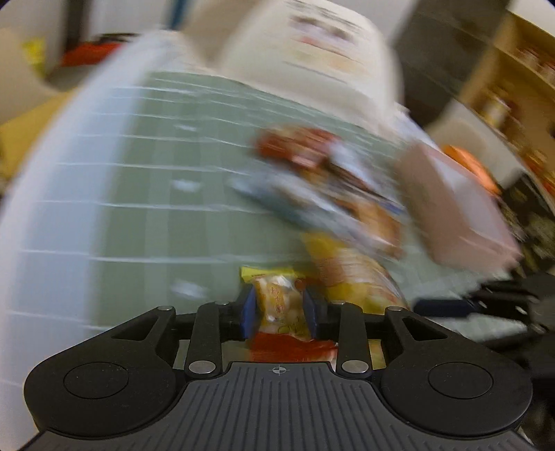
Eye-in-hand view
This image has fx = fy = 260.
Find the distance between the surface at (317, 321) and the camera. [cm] Maybe 9.8 centimeters.
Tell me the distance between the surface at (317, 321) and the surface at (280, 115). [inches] Approximately 14.1 inches.
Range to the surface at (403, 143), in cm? 54.2 centimeters or so.
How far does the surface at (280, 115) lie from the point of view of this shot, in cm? The camera is 37.9 centimeters from the surface at (280, 115).
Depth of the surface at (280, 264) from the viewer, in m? It's roughly 0.211 meters from the lens.
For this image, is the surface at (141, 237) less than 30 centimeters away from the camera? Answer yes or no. yes
